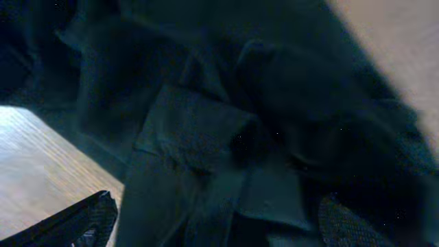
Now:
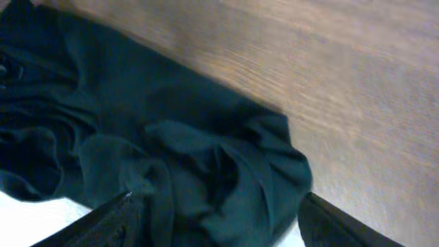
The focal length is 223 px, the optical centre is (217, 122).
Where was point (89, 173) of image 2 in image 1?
[90, 90]
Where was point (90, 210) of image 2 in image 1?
[70, 144]
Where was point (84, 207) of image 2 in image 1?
[60, 137]
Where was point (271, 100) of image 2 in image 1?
[399, 80]
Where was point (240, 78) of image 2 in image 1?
[371, 28]
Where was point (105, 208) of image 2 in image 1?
on the gripper
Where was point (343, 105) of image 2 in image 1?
out of view
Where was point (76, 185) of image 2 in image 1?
[60, 101]
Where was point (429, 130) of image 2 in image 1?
out of view
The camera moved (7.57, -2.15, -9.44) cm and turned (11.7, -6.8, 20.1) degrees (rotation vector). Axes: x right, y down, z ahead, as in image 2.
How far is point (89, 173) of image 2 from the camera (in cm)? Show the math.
Match in image 1: (90, 90)
Lens distortion: small
With the camera's turn undone = (90, 90) rotated by (-11.7, 6.8, -20.1) degrees = (126, 174)
Parallax in x = 126 − 89 = 37 px
Pixels from centre = 126 − 217 = -91 px
Depth = (focal length × move right − pixels from centre × move ahead) ÷ parallax = (223 × 7.57 − (-91) × (-9.44)) ÷ 37 = (1688.11 − 859.04) ÷ 37 = 829.07 ÷ 37 = 22.4 cm
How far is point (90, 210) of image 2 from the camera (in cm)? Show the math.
Match in image 1: (70, 144)
Lens distortion: small
With the camera's turn undone = (70, 144) rotated by (-11.7, 6.8, -20.1) degrees = (121, 233)
Parallax in x = 121 − 90 = 31 px
Pixels from centre = 121 − 217 = -96 px
Depth = (focal length × move right − pixels from centre × move ahead) ÷ parallax = (223 × 7.57 − (-96) × (-9.44)) ÷ 31 = (1688.11 − 906.24) ÷ 31 = 781.87 ÷ 31 = 25.2 cm
